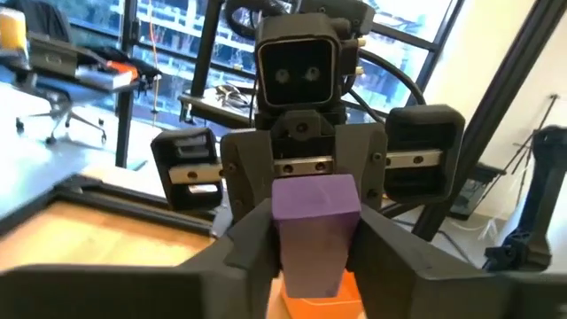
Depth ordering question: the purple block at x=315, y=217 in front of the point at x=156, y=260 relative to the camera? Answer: Yes.
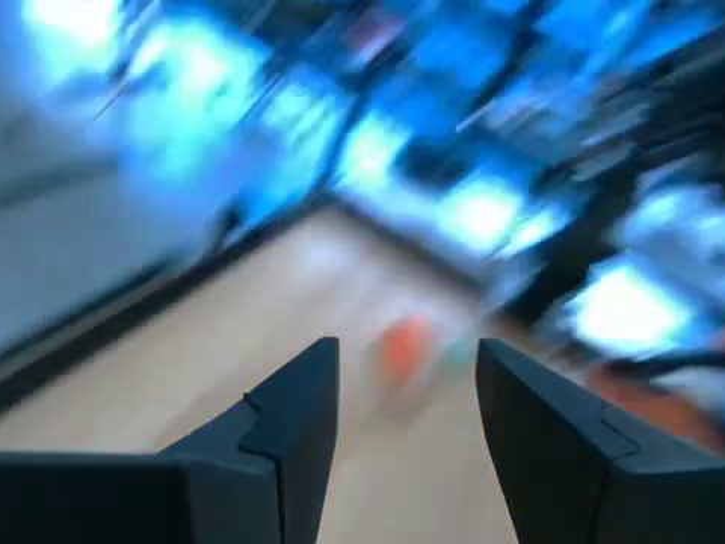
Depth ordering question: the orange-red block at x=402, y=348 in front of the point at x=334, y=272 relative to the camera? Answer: Yes.
